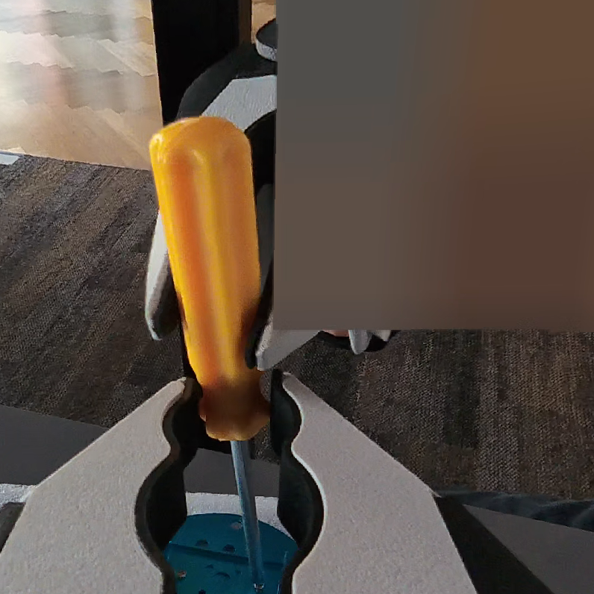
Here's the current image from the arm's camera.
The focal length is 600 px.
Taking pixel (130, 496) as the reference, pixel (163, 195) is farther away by 0.022 m.
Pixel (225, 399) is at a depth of 0.129 m.
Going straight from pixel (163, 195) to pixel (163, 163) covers 0.006 m.
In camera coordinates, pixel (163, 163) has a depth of 0.107 m.
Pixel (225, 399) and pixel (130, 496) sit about 0.043 m from each other.
